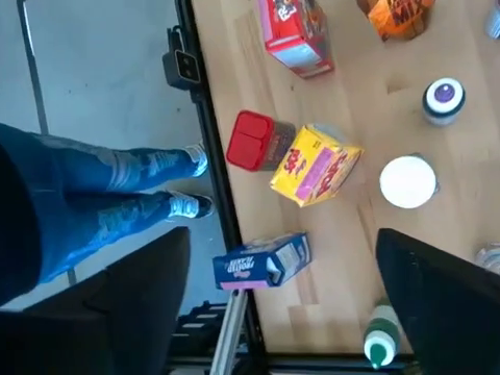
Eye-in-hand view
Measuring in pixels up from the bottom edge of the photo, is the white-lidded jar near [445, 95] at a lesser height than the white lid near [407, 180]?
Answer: no
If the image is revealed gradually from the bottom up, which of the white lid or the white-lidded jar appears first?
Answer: the white lid
